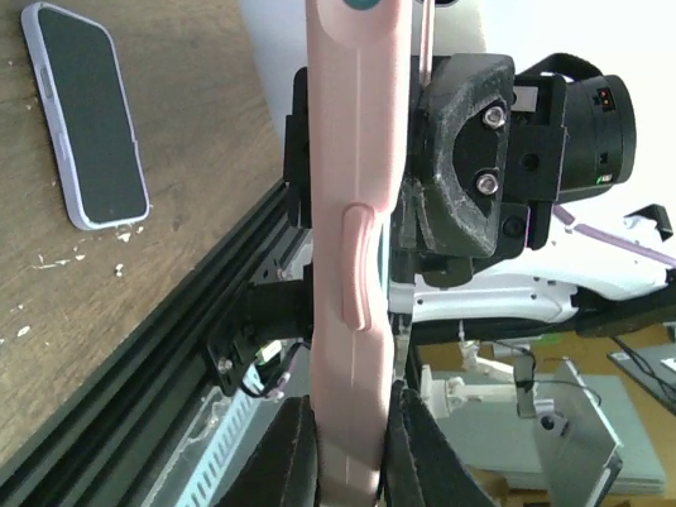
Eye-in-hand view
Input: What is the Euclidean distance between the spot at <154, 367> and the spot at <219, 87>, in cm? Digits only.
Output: 32.9
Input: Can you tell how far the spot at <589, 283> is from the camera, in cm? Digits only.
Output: 40.7
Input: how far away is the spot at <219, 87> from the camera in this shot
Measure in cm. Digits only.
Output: 56.8
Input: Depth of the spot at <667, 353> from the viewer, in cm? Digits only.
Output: 80.6
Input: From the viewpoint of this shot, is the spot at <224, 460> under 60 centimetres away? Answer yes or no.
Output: yes
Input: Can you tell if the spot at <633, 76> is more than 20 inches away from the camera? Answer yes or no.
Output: yes
